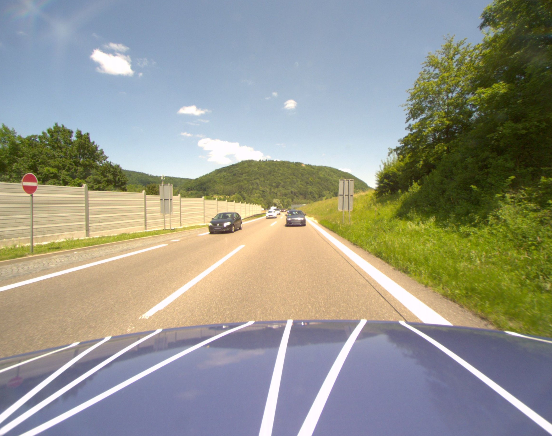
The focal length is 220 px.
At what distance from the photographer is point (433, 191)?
12.5m

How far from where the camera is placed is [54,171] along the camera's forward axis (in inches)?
1283

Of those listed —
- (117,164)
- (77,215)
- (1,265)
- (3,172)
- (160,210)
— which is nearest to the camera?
(1,265)

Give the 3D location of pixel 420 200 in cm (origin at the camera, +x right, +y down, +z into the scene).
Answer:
(926, -113, 1320)

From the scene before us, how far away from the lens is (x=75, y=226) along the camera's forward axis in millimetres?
12732

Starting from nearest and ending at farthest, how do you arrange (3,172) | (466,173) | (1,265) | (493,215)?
(493,215) < (1,265) < (466,173) < (3,172)

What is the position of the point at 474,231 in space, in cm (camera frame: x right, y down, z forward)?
(712, 51, 731)

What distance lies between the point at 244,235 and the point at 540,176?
1417 centimetres

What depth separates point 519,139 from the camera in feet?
27.3

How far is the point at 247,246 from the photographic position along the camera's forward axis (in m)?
10.0

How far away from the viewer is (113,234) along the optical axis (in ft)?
48.6

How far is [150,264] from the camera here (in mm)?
7347

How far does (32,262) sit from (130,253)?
2.66 meters

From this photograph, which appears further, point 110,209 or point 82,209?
point 110,209

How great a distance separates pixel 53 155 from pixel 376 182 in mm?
46384

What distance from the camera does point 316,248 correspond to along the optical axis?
28.8 ft

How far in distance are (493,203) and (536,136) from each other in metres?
4.71

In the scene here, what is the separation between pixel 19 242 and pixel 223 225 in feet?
29.5

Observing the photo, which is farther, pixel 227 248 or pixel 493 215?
pixel 227 248

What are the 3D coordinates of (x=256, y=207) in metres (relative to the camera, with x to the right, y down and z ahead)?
(-4.88, -2.86, 56.78)

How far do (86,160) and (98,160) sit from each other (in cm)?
235

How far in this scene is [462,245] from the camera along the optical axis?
6.77 meters

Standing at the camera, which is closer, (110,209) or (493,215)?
(493,215)
